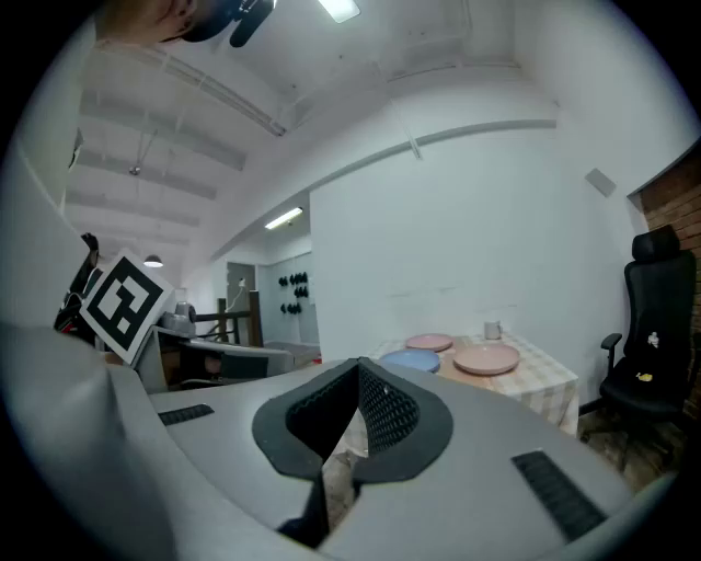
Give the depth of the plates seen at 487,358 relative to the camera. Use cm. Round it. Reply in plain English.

The camera depth at the plates seen at 487,358 is 50cm.

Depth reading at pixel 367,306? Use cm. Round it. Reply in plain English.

The camera depth at pixel 367,306 is 115cm.

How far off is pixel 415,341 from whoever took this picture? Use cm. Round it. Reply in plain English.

In this image, the depth of pixel 415,341 is roughly 89cm.

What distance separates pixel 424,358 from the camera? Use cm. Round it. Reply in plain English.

Looking through the camera, pixel 424,358 is about 62cm away.

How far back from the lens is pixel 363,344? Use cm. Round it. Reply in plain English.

The image puts pixel 363,344 at a depth of 114cm.

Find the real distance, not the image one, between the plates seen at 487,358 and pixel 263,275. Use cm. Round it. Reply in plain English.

The distance separating the plates seen at 487,358 and pixel 263,275 is roughly 526cm.

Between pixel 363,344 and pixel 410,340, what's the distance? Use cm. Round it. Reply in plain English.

A straight line from pixel 363,344 to pixel 410,340 would be 38cm long.

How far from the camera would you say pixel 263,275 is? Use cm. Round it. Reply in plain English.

In camera coordinates, pixel 263,275 has a depth of 458cm.

